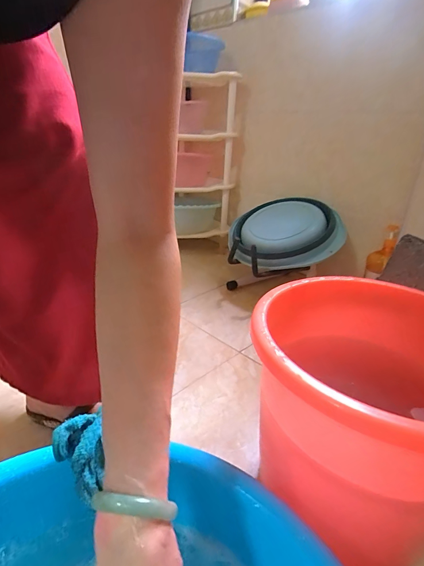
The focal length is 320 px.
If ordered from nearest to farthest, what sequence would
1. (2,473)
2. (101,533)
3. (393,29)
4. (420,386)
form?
(101,533) < (2,473) < (420,386) < (393,29)

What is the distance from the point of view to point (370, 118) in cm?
93.9

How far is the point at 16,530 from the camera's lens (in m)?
0.363

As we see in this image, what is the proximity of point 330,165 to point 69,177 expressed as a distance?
0.990 meters

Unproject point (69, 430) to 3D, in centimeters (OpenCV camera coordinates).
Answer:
(-15.4, 16.0, 34.8)

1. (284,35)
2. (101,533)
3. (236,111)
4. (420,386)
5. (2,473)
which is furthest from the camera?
(236,111)

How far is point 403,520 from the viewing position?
32.0 centimetres

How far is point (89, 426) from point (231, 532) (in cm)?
18.8

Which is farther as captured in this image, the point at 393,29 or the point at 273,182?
the point at 273,182

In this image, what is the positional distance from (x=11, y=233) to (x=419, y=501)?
53.2 cm

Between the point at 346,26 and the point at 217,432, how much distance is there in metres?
1.226

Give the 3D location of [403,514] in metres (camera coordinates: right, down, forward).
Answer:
(0.187, 0.227, 0.315)

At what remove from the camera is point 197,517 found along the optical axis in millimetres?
362

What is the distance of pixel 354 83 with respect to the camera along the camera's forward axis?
989mm

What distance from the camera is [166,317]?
27.3 centimetres

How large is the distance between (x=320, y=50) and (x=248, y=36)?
280 mm

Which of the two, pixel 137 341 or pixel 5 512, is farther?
pixel 5 512

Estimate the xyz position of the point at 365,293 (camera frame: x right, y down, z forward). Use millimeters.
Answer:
(263, 18, 550)

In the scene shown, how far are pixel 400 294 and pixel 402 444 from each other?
30.4 centimetres

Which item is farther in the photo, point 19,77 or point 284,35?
point 284,35

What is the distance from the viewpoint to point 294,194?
127.6 centimetres

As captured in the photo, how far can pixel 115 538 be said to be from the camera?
9.49 inches

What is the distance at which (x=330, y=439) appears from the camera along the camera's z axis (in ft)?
1.007
